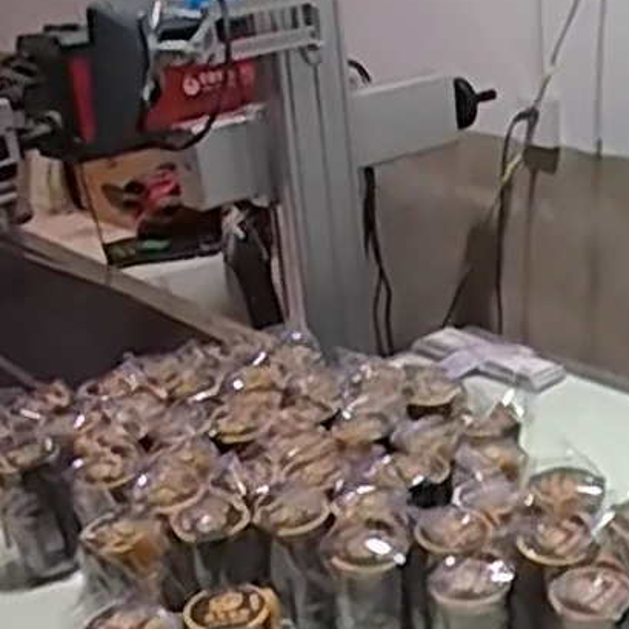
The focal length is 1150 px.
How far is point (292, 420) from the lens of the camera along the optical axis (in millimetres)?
1197

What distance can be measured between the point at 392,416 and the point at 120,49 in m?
0.547

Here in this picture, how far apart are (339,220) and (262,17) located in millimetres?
440

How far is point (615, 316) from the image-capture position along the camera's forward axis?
198.5 centimetres

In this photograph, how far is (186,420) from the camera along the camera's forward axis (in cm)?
123.1

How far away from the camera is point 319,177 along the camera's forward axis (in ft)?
6.016

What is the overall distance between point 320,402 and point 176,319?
0.693m

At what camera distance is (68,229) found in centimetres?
262.2

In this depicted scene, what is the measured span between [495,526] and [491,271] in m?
1.166

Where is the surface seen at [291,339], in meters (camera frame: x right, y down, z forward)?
(-0.027, 0.029, 1.392)

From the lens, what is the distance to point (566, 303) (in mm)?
2051

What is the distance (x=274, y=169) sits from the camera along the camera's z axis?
1814mm

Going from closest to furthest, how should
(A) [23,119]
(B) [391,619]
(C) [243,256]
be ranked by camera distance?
(B) [391,619], (A) [23,119], (C) [243,256]

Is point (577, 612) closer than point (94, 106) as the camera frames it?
Yes

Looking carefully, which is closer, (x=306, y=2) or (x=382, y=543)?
(x=382, y=543)

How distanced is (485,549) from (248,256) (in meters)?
1.424

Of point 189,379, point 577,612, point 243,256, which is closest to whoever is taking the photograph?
point 577,612

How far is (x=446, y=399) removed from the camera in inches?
48.02

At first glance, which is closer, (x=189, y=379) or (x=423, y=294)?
(x=189, y=379)

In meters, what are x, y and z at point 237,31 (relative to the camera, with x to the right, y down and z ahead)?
(-0.103, -0.384, 1.561)

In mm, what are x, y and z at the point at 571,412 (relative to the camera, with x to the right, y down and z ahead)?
(323, 124, 1422)

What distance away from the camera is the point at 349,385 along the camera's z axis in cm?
125.6

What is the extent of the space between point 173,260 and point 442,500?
1.422 meters
